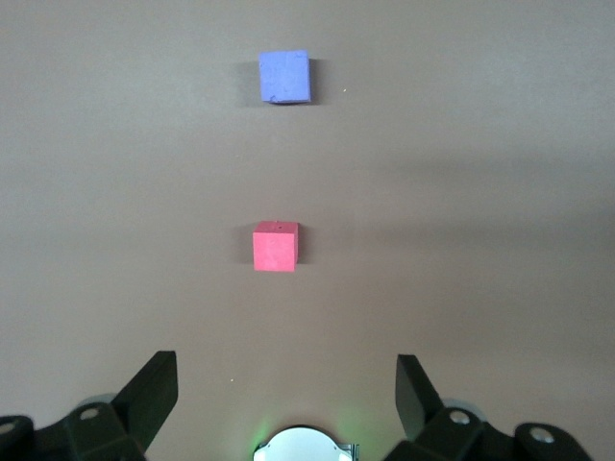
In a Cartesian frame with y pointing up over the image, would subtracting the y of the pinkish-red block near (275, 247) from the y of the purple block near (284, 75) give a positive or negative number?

positive

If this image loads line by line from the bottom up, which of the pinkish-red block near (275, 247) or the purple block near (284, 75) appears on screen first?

the pinkish-red block

